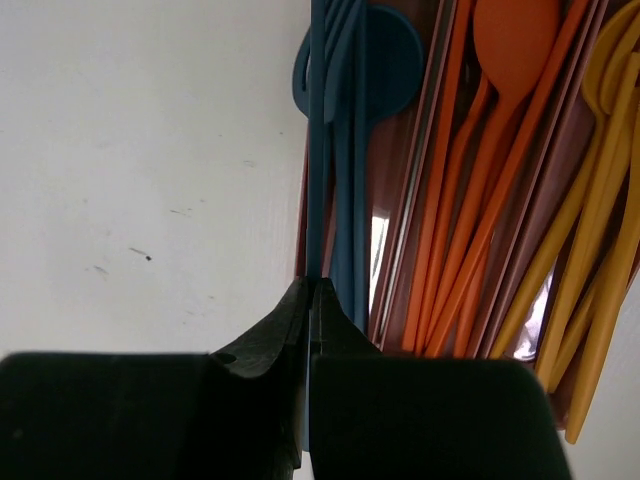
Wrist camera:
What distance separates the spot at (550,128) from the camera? The distance between the lens and the spot at (550,128) is 14.7 centimetres.
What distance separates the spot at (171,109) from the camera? The distance between the lens and the spot at (171,109) is 20.2 centimetres.
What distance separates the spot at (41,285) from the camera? The distance between the lens and the spot at (41,285) is 28.0 centimetres.
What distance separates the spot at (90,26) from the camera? The distance between the lens and the spot at (90,26) is 19.4 centimetres.
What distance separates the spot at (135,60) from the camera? The distance between the lens and the spot at (135,60) is 19.6 centimetres.
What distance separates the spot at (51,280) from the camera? The distance between the lens and the spot at (51,280) is 27.5 centimetres.
